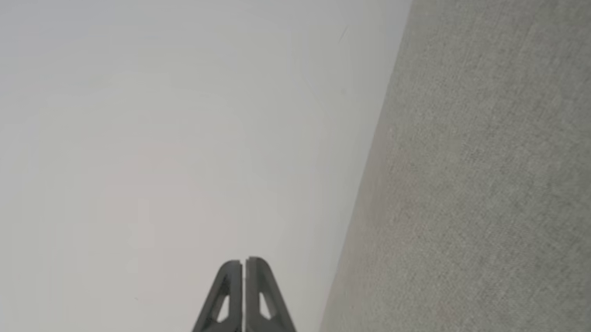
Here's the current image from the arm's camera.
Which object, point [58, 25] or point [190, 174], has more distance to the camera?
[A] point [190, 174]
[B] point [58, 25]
[A] point [190, 174]
